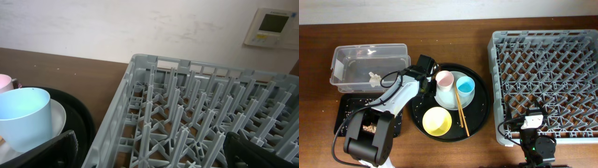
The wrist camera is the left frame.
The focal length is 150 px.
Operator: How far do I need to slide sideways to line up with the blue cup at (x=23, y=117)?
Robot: 170 mm left
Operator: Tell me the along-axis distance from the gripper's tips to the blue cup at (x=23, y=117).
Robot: 94 mm
